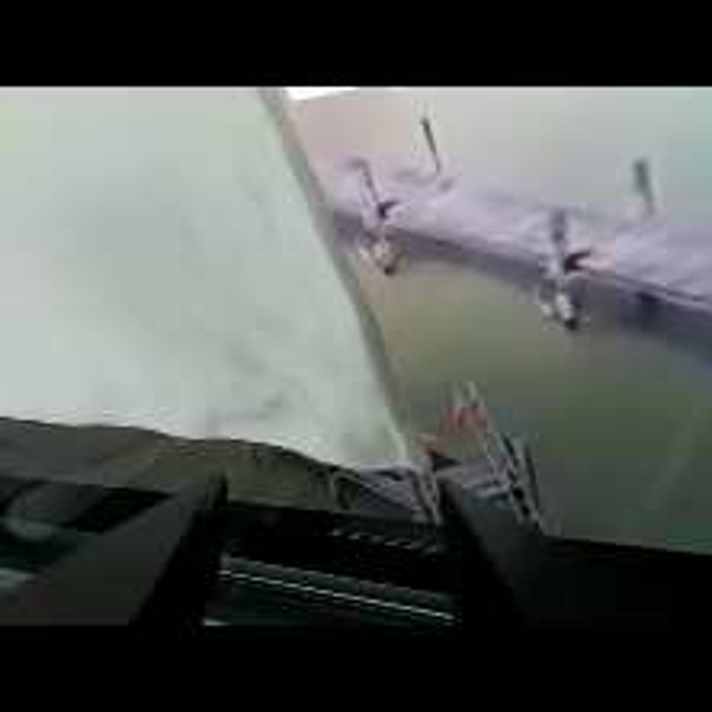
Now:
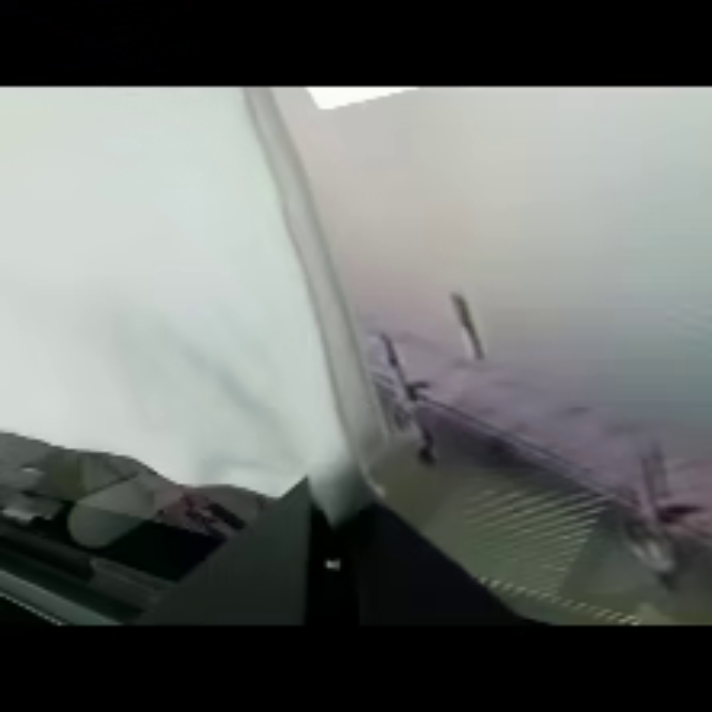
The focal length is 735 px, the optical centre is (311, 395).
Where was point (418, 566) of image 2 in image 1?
on the gripper
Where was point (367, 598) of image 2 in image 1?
on the gripper
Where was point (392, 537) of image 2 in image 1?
on the gripper
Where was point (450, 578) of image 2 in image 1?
on the gripper
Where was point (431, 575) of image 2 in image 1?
on the gripper
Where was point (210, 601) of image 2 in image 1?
on the gripper
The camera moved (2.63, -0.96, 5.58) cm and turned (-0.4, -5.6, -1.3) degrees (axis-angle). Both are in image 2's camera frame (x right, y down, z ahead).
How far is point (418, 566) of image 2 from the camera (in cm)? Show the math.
Same point in image 1: it moves with the camera, so can't triangulate
Depth: about 11.7 cm
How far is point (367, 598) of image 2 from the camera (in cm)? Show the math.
Same point in image 1: it moves with the camera, so can't triangulate
Depth: about 10.9 cm
